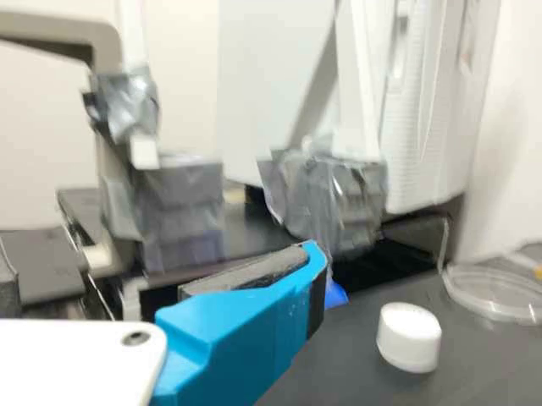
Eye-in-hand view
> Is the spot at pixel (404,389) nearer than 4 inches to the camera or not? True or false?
false
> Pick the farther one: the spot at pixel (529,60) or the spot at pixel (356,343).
the spot at pixel (529,60)
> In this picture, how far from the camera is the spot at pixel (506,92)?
26.6 inches
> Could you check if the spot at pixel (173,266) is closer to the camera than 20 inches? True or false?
true
